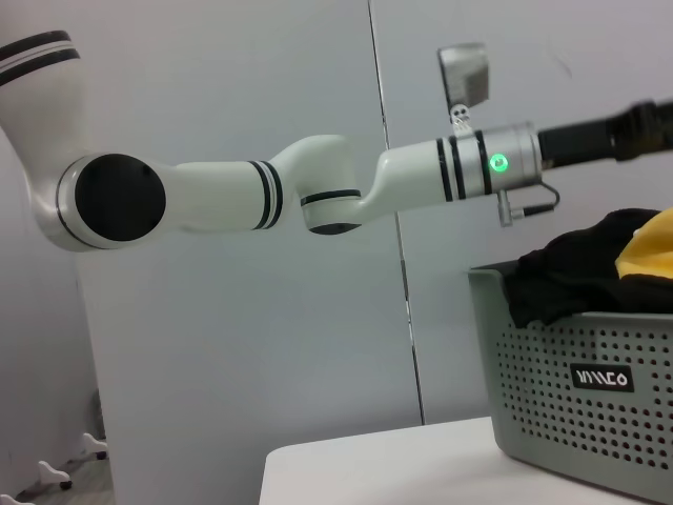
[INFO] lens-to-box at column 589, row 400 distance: 56.2 centimeters
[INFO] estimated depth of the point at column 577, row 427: 57.7 centimeters
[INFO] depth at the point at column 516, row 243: 86.0 centimeters
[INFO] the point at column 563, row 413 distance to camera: 58.9 centimeters
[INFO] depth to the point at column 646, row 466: 52.5 centimeters
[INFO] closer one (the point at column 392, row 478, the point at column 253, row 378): The point at column 392, row 478
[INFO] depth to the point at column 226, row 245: 83.8 centimeters
